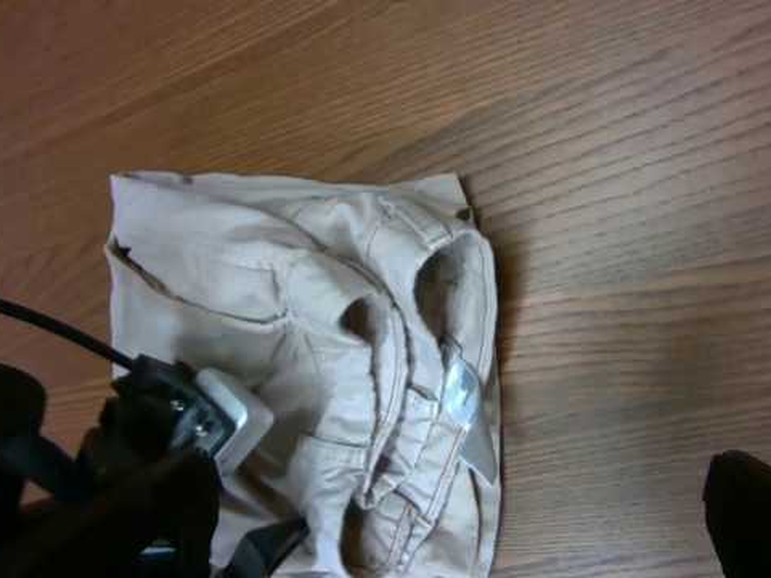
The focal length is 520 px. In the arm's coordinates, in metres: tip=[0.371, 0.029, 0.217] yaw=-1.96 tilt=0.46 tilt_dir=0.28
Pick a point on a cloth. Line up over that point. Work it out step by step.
Cloth: at (299, 283)
Where the gripper would land: (576, 320)
Offset right in the image ≈ -0.139 m
Offset up in the image ≈ 0.023 m
Image right, in the arm's axes = (cos(yaw), sin(yaw)) = (cos(-1.96), sin(-1.96)) = (-0.379, -0.925)
Image up, in the arm's axes = (-sin(yaw), cos(yaw)) = (0.925, -0.379)
Move = offset right × image right + offset up × image up = -0.139 × (-0.379, -0.925) + 0.023 × (0.925, -0.379) = (0.074, 0.120) m
New position = tip + move = (0.371, 0.029) + (0.074, 0.120) = (0.445, 0.149) m
Distance to move = √(0.074² + 0.120²) = 0.141 m
Already lined up (within 0.02 m)? 0.141 ≥ 0.02, so no
